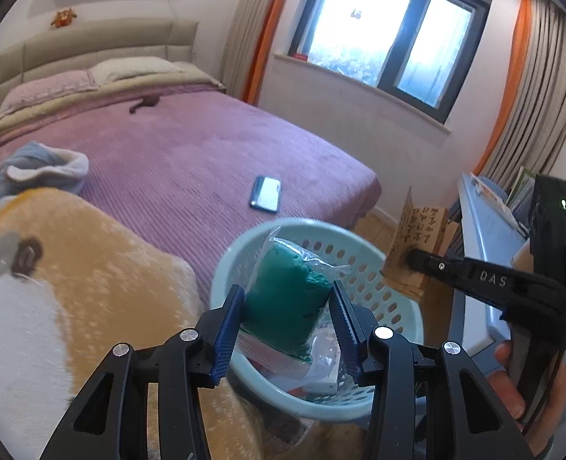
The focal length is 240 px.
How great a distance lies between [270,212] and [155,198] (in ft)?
0.986

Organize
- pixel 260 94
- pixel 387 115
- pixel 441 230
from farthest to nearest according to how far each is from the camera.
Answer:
pixel 260 94, pixel 387 115, pixel 441 230

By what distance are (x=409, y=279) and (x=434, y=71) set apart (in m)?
1.791

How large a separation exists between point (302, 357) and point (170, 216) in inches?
18.85

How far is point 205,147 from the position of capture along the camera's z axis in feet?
2.565

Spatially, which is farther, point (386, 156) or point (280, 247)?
point (386, 156)

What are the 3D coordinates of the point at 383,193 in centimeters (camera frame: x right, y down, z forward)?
(77.0, -27.8, 167.9)

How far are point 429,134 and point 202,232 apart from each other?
156.8 cm

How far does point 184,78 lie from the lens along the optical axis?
1289 millimetres

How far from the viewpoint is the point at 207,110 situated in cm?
112.0

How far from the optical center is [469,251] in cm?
52.4

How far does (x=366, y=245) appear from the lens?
13.40 inches

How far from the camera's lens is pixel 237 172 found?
710 millimetres

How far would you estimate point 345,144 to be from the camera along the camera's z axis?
1.714m

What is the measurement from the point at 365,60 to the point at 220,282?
1.943 metres

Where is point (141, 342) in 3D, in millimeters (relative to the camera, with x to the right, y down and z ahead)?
(-108, 85, 141)

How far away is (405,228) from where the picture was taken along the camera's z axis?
183mm

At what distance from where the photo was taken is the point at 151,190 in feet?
1.776

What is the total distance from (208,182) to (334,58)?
5.588 feet

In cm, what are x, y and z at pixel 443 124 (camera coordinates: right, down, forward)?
(110.2, -73.2, 122.8)

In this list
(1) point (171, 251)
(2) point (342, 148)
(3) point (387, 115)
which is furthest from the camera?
(2) point (342, 148)

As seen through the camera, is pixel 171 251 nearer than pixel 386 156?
Yes

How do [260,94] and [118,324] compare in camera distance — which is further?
[260,94]
